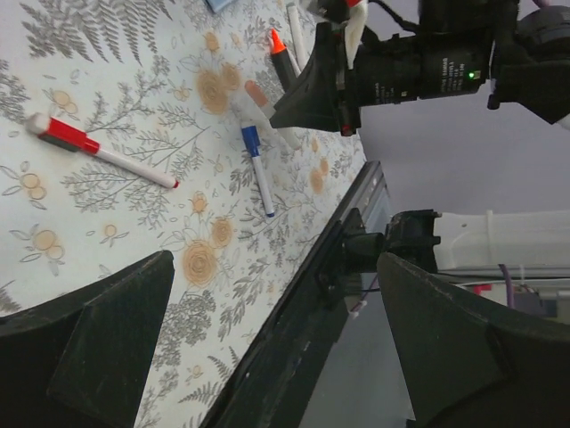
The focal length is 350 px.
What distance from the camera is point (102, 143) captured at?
250mm

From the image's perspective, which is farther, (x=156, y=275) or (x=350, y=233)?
(x=350, y=233)

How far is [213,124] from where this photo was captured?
1.142 feet

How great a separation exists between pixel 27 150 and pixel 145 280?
0.501 feet

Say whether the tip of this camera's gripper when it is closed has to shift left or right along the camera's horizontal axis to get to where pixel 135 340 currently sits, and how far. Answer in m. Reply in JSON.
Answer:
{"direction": "left", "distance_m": 0.045}

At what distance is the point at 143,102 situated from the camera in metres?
0.28

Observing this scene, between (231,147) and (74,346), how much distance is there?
0.31 m

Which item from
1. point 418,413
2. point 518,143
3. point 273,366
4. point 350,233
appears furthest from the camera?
point 518,143

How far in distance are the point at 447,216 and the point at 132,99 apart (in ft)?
1.31

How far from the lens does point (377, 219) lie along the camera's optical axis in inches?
28.30

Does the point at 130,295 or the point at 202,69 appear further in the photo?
the point at 202,69

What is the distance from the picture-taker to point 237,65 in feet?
1.29

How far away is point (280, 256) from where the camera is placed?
0.42 meters

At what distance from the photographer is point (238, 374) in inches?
13.39

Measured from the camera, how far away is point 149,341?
0.406 ft

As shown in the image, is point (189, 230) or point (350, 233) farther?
point (350, 233)

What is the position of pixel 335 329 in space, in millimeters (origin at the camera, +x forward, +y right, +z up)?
(517, 85, -166)

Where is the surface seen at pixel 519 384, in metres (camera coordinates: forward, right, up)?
(0.063, 0.044, -0.030)

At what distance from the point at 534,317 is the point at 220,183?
29.7 centimetres

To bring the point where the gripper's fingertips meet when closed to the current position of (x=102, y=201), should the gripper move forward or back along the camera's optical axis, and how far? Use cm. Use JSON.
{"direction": "forward", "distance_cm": 9.5}

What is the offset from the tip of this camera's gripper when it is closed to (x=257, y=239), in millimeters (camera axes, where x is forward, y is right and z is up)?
(237, -21, -6)

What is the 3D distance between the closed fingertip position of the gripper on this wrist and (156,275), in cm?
4.8

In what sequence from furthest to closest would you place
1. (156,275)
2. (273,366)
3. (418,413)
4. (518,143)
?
(518,143) > (273,366) > (156,275) > (418,413)

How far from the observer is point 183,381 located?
28.5 cm

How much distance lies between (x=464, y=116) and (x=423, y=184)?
0.530 ft

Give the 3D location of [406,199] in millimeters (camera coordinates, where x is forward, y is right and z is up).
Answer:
(788, 290, 41)

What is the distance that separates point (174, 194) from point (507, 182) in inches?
25.74
